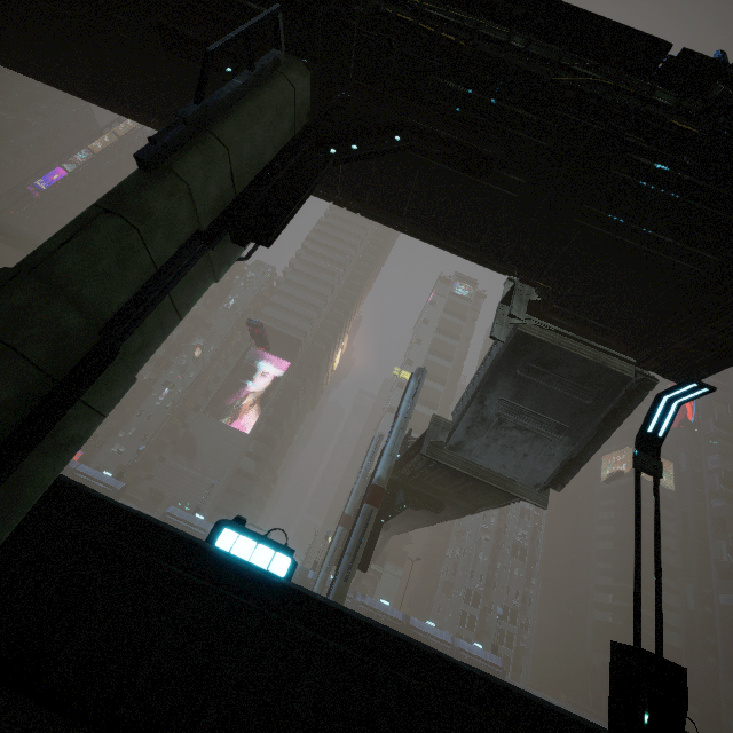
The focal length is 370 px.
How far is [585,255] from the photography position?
925 cm

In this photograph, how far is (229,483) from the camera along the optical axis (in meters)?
57.1

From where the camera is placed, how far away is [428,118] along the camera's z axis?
7770 mm

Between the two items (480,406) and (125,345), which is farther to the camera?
(480,406)

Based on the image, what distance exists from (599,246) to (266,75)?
809 centimetres

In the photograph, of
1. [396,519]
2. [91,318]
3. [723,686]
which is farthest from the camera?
[723,686]

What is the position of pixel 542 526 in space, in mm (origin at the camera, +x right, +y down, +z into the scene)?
(30430, 27655, 63438)

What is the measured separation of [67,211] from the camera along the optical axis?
74.1 m

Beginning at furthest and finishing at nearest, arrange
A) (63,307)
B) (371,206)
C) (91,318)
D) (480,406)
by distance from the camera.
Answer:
1. (480,406)
2. (371,206)
3. (91,318)
4. (63,307)

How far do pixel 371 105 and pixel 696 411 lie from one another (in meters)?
97.1

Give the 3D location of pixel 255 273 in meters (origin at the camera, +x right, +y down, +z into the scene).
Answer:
(-22.56, -19.05, 74.81)

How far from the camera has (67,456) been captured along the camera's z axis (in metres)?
4.60

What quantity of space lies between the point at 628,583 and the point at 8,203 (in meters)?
123

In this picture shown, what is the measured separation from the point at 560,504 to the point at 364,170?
86.8m

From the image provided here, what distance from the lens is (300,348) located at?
215 ft

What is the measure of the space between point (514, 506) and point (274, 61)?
7034 cm

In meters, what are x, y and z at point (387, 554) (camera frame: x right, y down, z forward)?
(3.52, 31.33, 60.94)

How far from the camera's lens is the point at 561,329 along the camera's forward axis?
12680 millimetres

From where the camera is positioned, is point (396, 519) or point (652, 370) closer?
point (652, 370)

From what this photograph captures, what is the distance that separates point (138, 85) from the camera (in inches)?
398

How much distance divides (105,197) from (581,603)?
8789 centimetres

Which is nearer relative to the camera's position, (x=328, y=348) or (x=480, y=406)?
(x=480, y=406)

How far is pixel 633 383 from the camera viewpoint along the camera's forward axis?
12297 millimetres
